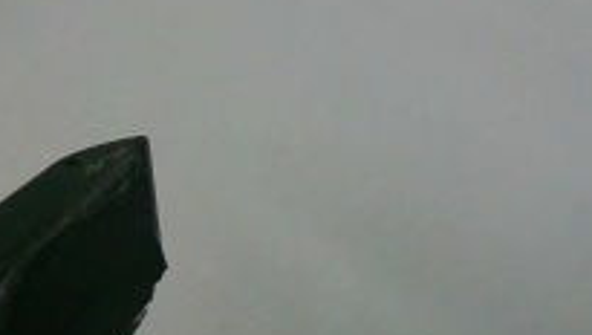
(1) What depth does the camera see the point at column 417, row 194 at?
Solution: 6.5 inches
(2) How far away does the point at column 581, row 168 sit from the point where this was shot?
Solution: 6.3 inches
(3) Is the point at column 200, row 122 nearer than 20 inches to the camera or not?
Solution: yes
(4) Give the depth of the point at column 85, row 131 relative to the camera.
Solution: 7.9 inches
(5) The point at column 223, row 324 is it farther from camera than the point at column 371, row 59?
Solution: no
